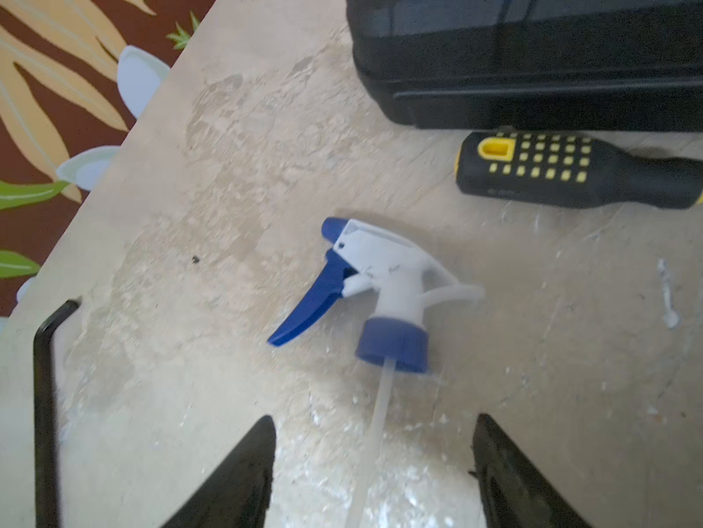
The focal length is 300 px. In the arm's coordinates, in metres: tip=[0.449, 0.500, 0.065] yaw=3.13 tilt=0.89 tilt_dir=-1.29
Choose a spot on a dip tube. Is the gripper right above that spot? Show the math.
Dip tube: pixel (378, 412)
Where the gripper would land: (406, 420)
Offset right in the picture ~ -0.013 m
Offset up in the picture ~ 0.002 m
Picture right, in the arm's axes = (cos(yaw), sin(yaw)) = (cos(3.13), sin(3.13)) = (-1.000, 0.012)
Picture up, in the arm's axes = (-sin(yaw), cos(yaw)) = (-0.012, -1.000)
Move = offset right * picture right + offset up * picture up = -0.013 * (-1.000, 0.012) + 0.002 * (-0.012, -1.000) = (0.013, -0.002) m
Target = tip + move = (0.449, 0.500) + (0.013, -0.002) = (0.462, 0.498) m
Length of the move = sqrt(0.013**2 + (-0.002)**2) = 0.013 m
Lined up (within 0.02 m)? 0.013 < 0.02, so yes
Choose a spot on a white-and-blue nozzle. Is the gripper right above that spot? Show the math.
White-and-blue nozzle: pixel (385, 273)
Where the gripper would land: (406, 420)
Offset right in the picture ~ -0.004 m
Offset up in the picture ~ 0.060 m
Picture right, in the arm's axes = (cos(yaw), sin(yaw)) = (cos(3.13), sin(3.13)) = (-1.000, 0.012)
Picture up, in the arm's axes = (-sin(yaw), cos(yaw)) = (-0.012, -1.000)
Move = offset right * picture right + offset up * picture up = -0.004 * (-1.000, 0.012) + 0.060 * (-0.012, -1.000) = (0.003, -0.060) m
Target = tip + move = (0.449, 0.500) + (0.003, -0.060) = (0.452, 0.440) m
Length of the move = sqrt(0.003**2 + (-0.060)**2) = 0.060 m
Lined up (within 0.02 m)? 0.060 >= 0.02, so no
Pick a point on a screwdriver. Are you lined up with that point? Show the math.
Screwdriver: pixel (581, 168)
Where the gripper would land: (406, 420)
Offset right in the picture ~ 0.081 m
Offset up in the picture ~ 0.089 m
Picture right, in the arm's axes = (cos(yaw), sin(yaw)) = (cos(3.13), sin(3.13)) = (-1.000, 0.012)
Picture up, in the arm's axes = (-sin(yaw), cos(yaw)) = (-0.012, -1.000)
Move = offset right * picture right + offset up * picture up = 0.081 * (-1.000, 0.012) + 0.089 * (-0.012, -1.000) = (-0.082, -0.088) m
Target = tip + move = (0.449, 0.500) + (-0.082, -0.088) = (0.367, 0.412) m
Length of the move = sqrt((-0.082)**2 + (-0.088)**2) = 0.120 m
Lined up (within 0.02 m)? 0.120 >= 0.02, so no
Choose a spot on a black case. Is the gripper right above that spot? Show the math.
Black case: pixel (567, 60)
Where the gripper would land: (406, 420)
Offset right in the picture ~ 0.078 m
Offset up in the picture ~ 0.118 m
Picture right, in the arm's axes = (cos(yaw), sin(yaw)) = (cos(3.13), sin(3.13)) = (-1.000, 0.012)
Picture up, in the arm's axes = (-sin(yaw), cos(yaw)) = (-0.012, -1.000)
Move = offset right * picture right + offset up * picture up = 0.078 * (-1.000, 0.012) + 0.118 * (-0.012, -1.000) = (-0.079, -0.117) m
Target = tip + move = (0.449, 0.500) + (-0.079, -0.117) = (0.370, 0.383) m
Length of the move = sqrt((-0.079)**2 + (-0.117)**2) = 0.141 m
Lined up (within 0.02 m)? 0.141 >= 0.02, so no
